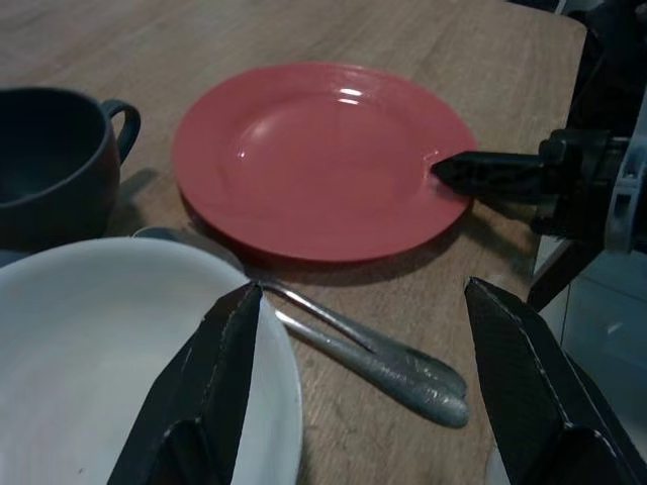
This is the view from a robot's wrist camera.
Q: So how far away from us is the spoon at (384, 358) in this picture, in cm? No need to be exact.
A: 21 centimetres.
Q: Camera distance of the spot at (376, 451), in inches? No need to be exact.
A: 7 inches.
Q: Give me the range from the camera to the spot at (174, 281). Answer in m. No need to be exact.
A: 0.18 metres.
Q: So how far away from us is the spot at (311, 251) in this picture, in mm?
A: 235 millimetres.
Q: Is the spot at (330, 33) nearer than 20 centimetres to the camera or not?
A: No.
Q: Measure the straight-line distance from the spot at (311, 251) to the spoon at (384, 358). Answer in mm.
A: 70 millimetres.
